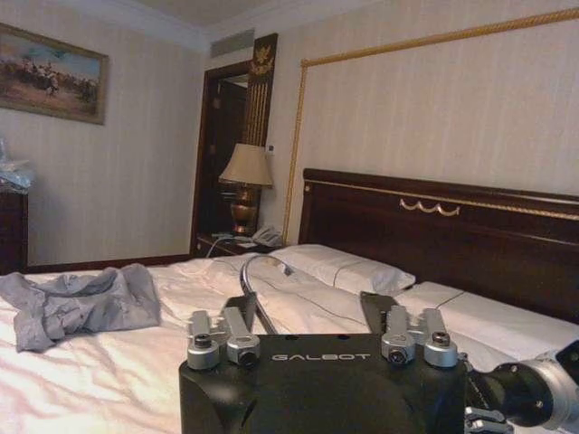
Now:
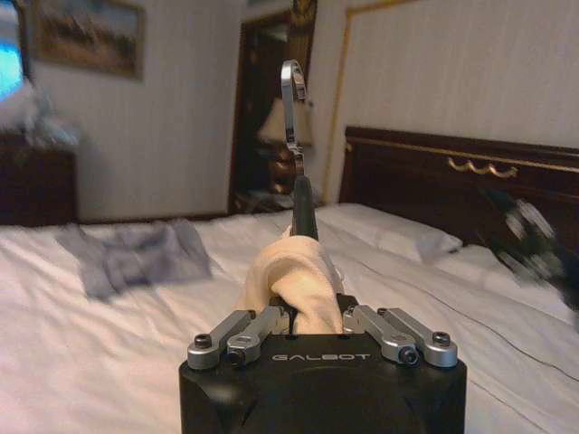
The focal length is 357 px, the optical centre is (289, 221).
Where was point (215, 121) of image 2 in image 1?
[178, 164]
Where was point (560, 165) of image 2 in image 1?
[497, 204]
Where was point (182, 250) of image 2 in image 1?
[131, 295]
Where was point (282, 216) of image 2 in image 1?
[241, 258]
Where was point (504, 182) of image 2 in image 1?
[450, 220]
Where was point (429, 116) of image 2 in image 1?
[380, 159]
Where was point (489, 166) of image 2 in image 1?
[436, 206]
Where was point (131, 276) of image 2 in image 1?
[71, 325]
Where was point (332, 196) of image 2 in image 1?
[292, 237]
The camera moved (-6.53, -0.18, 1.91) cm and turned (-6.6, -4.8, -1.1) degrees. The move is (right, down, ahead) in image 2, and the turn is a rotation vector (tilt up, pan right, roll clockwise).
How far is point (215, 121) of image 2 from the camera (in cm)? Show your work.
Match in image 1: (178, 164)
Lens distortion: small
Corrected for the turn = (178, 164) rotated by (6.6, 4.8, 1.1) degrees = (209, 121)
Disparity in x = 209 - 215 = -6 px, too small to triangulate
Depth by eye ~ 380.2 cm
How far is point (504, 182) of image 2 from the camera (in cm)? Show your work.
Match in image 1: (450, 220)
Lens distortion: small
Corrected for the turn = (450, 220) rotated by (6.6, 4.8, 1.1) degrees = (489, 181)
Disparity in x = 489 - 504 = -15 px
Pixels from centre = 489 - 289 = 200 px
Depth = (focal length * move right - pixels from centre * move ahead) / disparity = (357 * (-6.53) - 200 * 1.91) / (-15) = (-2331.21 - 382) / (-15) = -2713.21 / (-15) = 180.9 cm
